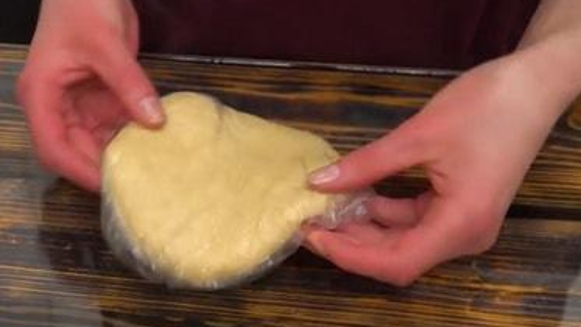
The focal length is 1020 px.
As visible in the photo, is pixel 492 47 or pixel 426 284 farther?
pixel 492 47

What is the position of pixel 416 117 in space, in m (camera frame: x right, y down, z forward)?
(0.10, -0.04, 0.81)

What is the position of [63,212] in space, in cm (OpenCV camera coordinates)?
(-19, 4, 86)

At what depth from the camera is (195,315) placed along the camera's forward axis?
791 millimetres

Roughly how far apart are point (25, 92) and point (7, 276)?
0.16 meters

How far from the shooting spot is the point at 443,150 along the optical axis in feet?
2.60

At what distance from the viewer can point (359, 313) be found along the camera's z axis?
80 cm

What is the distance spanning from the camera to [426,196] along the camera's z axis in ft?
2.72

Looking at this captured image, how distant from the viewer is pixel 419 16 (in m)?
1.01

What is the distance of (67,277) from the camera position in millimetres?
807

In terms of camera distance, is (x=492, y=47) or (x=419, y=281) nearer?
(x=419, y=281)

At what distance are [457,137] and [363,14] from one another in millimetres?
257

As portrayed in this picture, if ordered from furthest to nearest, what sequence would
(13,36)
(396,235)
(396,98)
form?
(13,36) → (396,98) → (396,235)

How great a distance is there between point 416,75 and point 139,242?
0.34 metres

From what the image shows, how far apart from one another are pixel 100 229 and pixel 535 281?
14.0 inches

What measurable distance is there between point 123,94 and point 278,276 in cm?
20

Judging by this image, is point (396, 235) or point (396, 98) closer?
point (396, 235)

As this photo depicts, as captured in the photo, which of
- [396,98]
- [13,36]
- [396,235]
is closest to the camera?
[396,235]

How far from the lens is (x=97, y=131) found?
0.90 m

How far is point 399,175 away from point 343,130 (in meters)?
0.07

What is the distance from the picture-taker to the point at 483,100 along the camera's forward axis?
799 millimetres

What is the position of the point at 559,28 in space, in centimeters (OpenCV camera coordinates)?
(22, -11, 86)

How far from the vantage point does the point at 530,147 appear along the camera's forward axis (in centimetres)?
82
